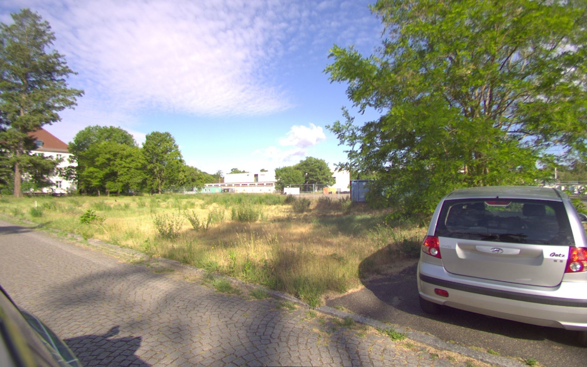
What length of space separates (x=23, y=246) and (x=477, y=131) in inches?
459

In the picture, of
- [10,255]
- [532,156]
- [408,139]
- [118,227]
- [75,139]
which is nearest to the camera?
[532,156]

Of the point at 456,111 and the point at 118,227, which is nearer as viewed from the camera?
the point at 456,111

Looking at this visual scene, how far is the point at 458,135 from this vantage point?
6.73 metres

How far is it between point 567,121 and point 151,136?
56248 mm

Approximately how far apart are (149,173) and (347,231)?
57466mm

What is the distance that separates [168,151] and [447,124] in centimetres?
5495

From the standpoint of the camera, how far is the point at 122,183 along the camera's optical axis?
6828cm

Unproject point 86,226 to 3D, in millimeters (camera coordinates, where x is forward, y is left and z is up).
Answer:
(11352, 7520, -1592)

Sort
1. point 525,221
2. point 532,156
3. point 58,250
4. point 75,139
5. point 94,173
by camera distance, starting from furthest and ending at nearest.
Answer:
point 75,139, point 94,173, point 58,250, point 532,156, point 525,221

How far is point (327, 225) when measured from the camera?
10.6 meters

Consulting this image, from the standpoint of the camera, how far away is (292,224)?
11.5 metres

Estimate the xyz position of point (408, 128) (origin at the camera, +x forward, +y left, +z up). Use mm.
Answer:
(7480, -2943, 1293)

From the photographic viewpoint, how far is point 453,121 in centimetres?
678

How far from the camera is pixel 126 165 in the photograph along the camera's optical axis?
59.2 metres

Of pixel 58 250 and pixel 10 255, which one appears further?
pixel 58 250

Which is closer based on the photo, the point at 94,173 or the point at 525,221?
the point at 525,221

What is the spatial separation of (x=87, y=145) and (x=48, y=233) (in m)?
73.2

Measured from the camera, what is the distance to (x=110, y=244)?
8580mm

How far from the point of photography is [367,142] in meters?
10.1

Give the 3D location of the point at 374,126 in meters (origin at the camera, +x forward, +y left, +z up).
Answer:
(11.82, -3.32, 2.12)

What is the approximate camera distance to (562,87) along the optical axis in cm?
636

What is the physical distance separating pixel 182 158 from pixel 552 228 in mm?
56034
